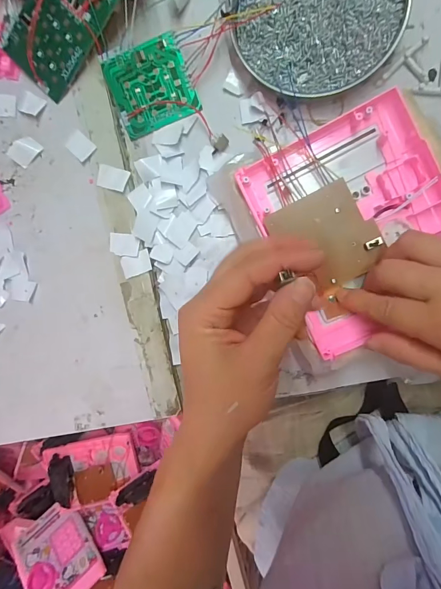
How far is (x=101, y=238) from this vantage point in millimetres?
337

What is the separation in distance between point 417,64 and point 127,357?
35.5 centimetres

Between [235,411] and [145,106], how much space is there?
27.9cm

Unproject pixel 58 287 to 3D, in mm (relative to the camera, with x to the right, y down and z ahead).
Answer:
(-160, -6, 350)

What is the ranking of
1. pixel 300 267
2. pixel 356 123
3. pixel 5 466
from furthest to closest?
pixel 5 466 → pixel 356 123 → pixel 300 267

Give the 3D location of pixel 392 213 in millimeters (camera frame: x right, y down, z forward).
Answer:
(131, -62, 270)

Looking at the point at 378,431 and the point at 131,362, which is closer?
the point at 378,431

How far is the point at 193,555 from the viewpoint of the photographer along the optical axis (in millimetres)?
261

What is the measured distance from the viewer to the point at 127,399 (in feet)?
1.116

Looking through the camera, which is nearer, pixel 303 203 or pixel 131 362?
pixel 303 203

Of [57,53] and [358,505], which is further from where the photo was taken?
[57,53]

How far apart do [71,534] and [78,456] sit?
0.135 metres

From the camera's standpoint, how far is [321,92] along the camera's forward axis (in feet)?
0.972

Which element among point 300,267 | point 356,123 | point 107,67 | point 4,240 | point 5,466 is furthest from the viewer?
point 5,466

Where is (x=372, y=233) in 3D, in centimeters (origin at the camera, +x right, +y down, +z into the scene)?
(11.4, -4.6, 26.7)

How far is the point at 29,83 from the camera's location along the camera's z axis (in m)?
0.337

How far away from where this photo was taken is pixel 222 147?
317mm

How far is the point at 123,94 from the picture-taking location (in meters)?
0.322

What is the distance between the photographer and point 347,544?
0.219m

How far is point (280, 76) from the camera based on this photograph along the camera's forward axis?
301mm

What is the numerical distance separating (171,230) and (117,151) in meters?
0.087

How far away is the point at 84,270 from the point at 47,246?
0.047 metres

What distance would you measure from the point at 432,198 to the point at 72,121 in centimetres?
31.7
